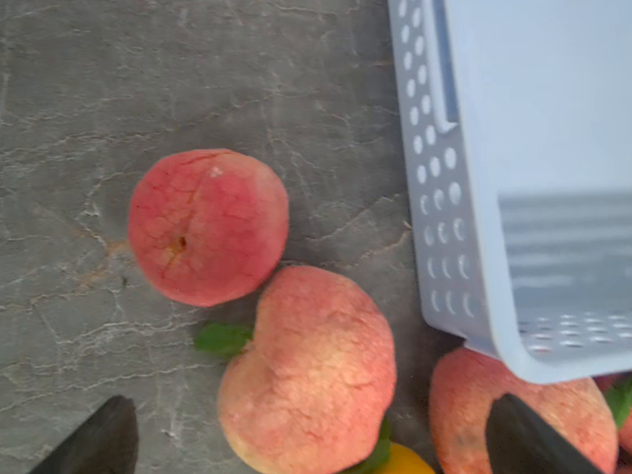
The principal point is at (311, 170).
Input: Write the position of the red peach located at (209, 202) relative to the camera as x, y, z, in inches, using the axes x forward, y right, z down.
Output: 6.0, -1.5, 0.3
